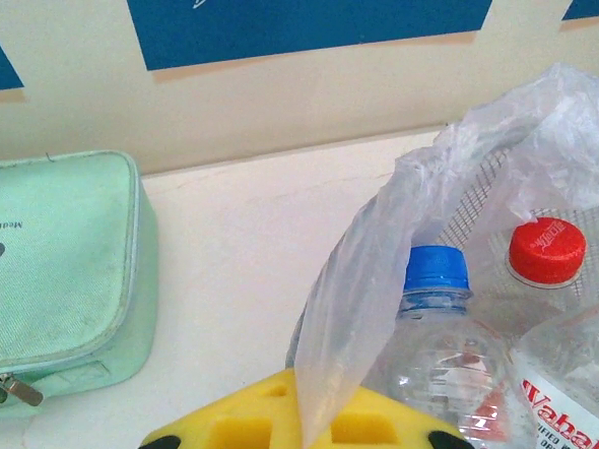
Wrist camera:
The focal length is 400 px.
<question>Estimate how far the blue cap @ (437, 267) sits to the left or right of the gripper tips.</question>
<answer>About 0.051m to the right, I think.</answer>
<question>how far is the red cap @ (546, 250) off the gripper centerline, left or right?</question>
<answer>Something like 0.102m to the right.</answer>
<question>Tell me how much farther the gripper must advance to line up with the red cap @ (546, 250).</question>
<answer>The red cap @ (546, 250) is 0.080m ahead.</answer>
